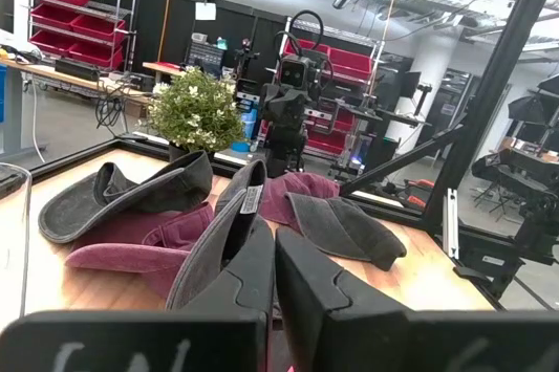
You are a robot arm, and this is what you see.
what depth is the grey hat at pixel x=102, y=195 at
Close to 46.4 cm.
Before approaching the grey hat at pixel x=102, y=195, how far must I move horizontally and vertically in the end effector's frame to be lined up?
The gripper should go 20.6 cm left and 11.5 cm down.
